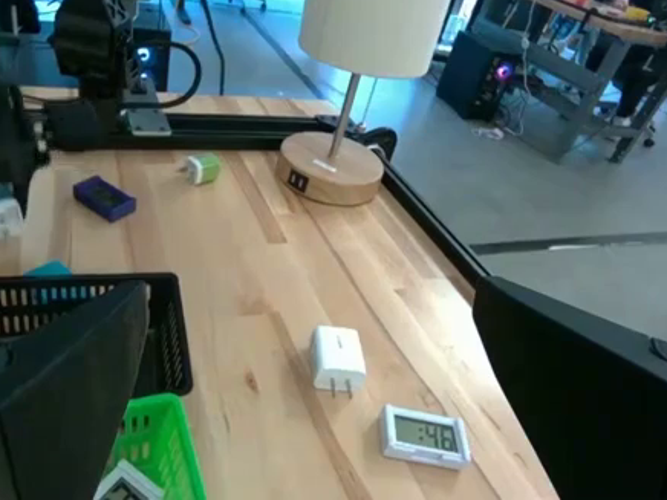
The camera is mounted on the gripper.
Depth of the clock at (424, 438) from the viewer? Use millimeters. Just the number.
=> 363
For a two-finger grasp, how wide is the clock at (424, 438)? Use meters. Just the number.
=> 0.035
